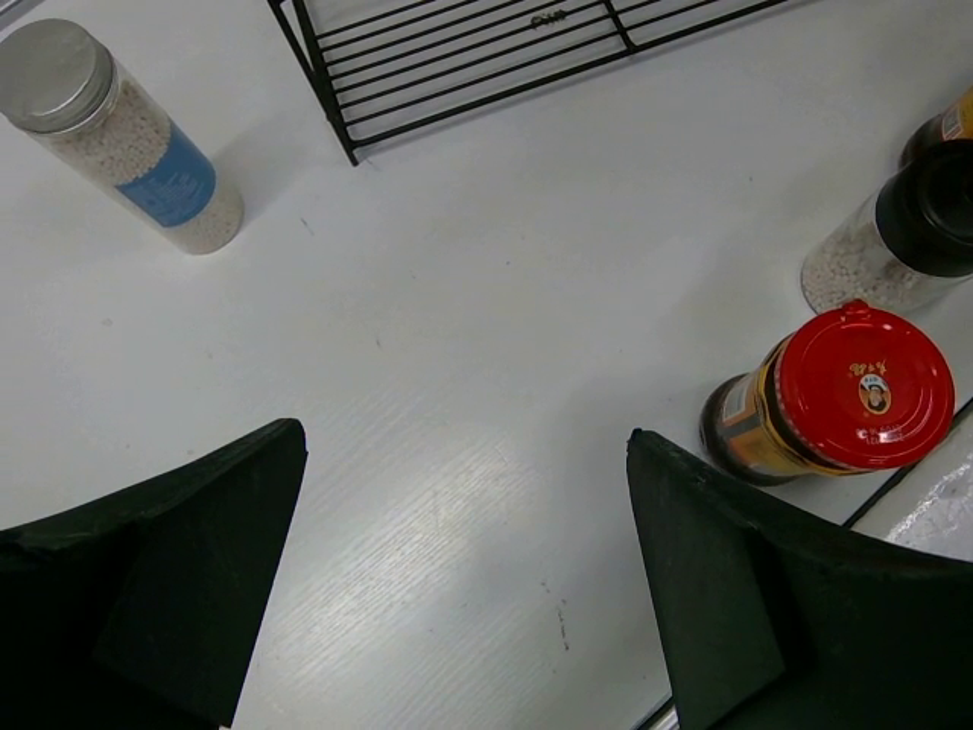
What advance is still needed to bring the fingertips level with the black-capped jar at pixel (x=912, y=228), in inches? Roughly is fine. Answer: 6
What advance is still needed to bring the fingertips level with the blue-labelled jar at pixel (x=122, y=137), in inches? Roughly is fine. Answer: 8
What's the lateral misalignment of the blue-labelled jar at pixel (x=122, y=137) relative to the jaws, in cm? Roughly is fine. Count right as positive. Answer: -19
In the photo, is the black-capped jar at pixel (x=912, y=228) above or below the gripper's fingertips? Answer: above
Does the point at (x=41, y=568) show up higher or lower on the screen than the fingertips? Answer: lower
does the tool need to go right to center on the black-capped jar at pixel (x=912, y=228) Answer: yes
